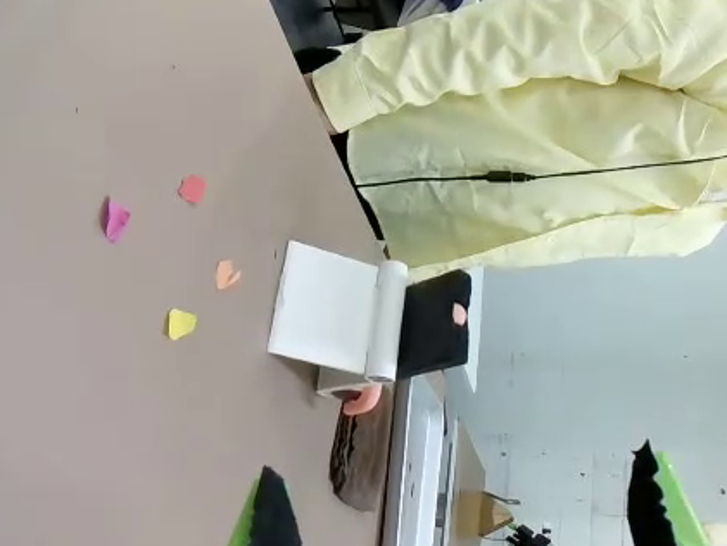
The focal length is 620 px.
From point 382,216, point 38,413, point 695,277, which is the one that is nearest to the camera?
point 38,413

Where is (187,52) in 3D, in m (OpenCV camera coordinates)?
(-0.117, -0.143, 0.380)

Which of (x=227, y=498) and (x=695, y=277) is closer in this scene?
(x=227, y=498)

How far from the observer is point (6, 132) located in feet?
0.796

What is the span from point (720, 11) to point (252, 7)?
579mm

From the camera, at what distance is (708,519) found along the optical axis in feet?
11.133

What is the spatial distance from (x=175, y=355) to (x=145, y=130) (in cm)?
13.7

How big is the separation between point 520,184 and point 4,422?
2.305ft

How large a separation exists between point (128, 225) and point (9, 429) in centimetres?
13.2

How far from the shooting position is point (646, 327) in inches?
145.26

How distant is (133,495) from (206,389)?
0.100 metres

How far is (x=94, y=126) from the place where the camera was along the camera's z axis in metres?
0.301

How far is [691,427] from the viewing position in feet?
12.192

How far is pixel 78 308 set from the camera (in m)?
0.293

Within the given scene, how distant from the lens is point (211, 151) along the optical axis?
41.6 cm

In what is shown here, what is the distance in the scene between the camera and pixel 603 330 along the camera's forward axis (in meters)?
3.922

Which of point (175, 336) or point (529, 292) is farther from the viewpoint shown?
point (529, 292)

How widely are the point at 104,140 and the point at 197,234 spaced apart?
0.356ft

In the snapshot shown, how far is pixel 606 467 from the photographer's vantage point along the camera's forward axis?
3.860 meters

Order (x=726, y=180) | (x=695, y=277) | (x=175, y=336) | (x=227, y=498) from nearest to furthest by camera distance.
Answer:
(x=175, y=336) → (x=227, y=498) → (x=726, y=180) → (x=695, y=277)

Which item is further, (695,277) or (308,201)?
(695,277)

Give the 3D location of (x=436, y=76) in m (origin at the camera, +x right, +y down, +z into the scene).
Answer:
(0.083, -0.239, 0.730)

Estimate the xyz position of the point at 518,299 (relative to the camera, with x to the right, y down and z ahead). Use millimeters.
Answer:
(1005, 169, 3952)
